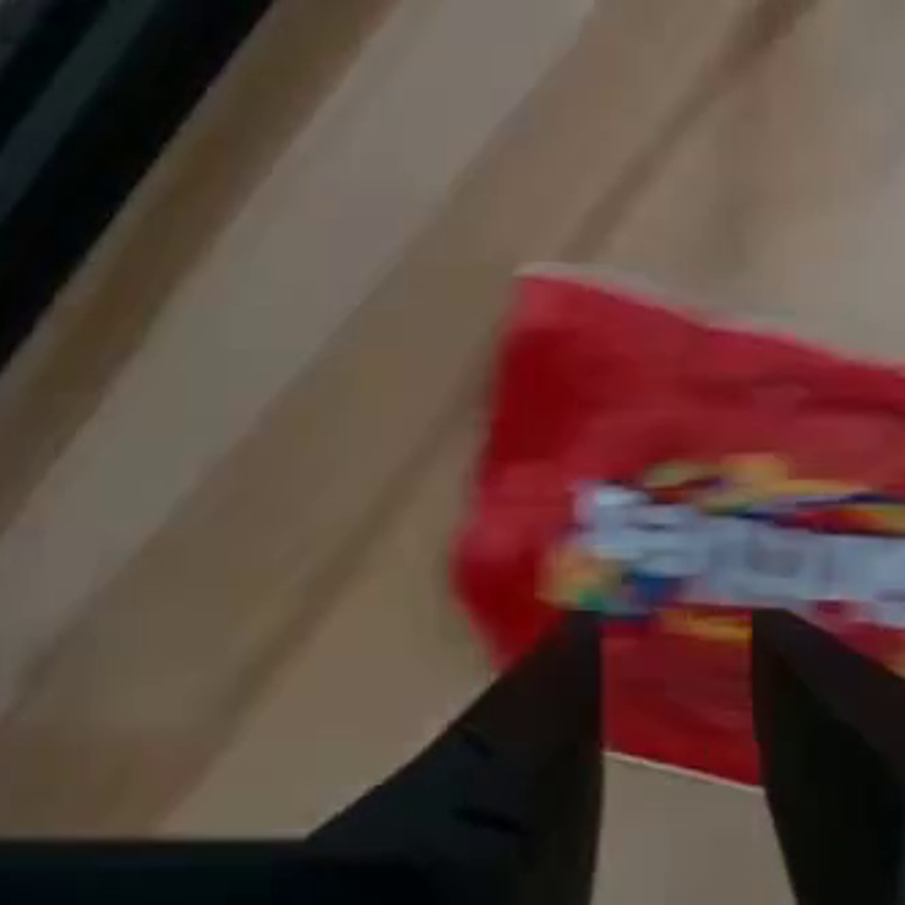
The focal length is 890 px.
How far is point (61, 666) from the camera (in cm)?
14.4
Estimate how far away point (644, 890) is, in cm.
14.0
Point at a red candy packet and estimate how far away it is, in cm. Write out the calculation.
Pixel: (726, 472)
Endpoints: (657, 763), (782, 339)
Size in the image = sqrt((782 - 657)^2 + (763 - 339)^2) = 442 px
True size ≈ 6.8 cm
Distance = focal length * true size / size in the image = 890 * 6.8 / 442 = 13.7 cm
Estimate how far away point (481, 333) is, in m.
0.139
